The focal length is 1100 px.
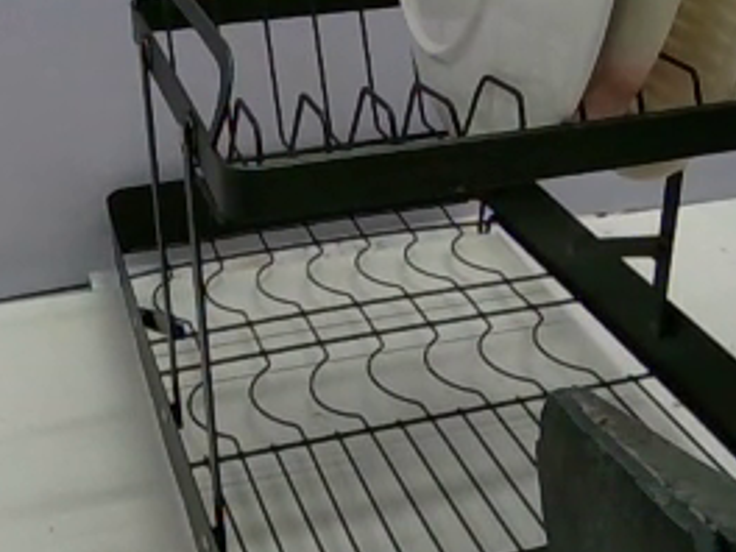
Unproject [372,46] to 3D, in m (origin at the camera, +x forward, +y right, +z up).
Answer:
(0.764, 0.002, 0.159)

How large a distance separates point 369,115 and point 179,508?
0.345 metres

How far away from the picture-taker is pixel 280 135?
2.524 feet

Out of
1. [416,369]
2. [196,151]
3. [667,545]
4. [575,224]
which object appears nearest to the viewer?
[667,545]

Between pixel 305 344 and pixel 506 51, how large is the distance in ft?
1.072

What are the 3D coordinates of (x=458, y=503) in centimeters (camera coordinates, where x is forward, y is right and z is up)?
(56.1, 4.5, -11.6)

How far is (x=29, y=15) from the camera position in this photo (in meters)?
0.664

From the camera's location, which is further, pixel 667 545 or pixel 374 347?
pixel 374 347

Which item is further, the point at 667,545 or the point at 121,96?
the point at 121,96

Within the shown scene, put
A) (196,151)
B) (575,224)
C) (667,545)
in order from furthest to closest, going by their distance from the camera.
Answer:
(575,224) → (196,151) → (667,545)

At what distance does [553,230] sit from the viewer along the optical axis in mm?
727

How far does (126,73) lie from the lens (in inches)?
27.79

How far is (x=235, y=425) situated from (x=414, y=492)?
106 mm

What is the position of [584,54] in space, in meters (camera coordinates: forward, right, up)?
(0.347, 0.067, 0.069)

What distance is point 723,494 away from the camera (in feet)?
0.337

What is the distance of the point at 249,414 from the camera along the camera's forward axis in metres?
0.608

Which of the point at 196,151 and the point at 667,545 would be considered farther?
the point at 196,151

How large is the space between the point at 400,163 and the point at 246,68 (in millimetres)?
416

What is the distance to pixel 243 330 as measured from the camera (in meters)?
0.679

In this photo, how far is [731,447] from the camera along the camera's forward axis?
57.2 cm

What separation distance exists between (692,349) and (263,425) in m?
0.235

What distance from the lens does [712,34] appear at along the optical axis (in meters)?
0.384

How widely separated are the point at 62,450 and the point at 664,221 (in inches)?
13.75
